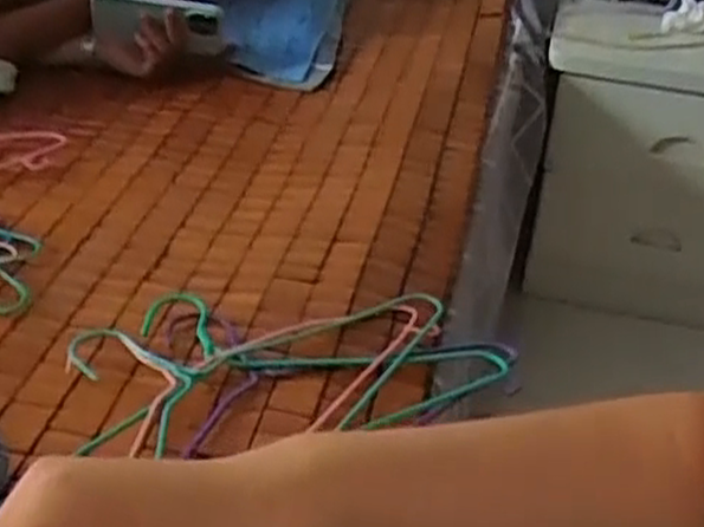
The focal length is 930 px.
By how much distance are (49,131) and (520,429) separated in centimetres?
80.2

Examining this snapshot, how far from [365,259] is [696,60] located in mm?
708

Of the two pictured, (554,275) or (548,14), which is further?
(554,275)

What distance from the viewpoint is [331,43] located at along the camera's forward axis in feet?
4.082

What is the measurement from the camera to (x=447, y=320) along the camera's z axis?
0.855 m

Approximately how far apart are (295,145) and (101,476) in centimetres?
79.5

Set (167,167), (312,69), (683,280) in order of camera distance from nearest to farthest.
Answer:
(167,167), (312,69), (683,280)

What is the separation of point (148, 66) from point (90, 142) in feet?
0.602

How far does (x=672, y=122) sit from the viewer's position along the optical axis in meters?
1.342

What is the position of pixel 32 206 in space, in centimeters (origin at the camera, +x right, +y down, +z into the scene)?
(-32.3, -5.8, 96.1)

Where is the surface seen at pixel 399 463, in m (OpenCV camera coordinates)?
(0.018, 0.075, 0.349)

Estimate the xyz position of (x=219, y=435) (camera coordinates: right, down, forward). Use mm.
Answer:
(-101, 131, 719)

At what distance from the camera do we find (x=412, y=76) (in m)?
1.121

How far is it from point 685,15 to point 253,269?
2.711 ft

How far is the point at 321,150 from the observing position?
1.065 m

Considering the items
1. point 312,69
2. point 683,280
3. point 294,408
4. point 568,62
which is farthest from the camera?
point 683,280

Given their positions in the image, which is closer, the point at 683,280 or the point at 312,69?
the point at 312,69

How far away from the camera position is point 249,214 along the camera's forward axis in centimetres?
97.9

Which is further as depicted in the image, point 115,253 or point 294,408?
point 115,253

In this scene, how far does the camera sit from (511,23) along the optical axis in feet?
4.219

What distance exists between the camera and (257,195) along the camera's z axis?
1009 mm

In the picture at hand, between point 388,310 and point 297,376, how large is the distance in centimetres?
11.7

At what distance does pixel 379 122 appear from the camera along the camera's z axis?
1.093m
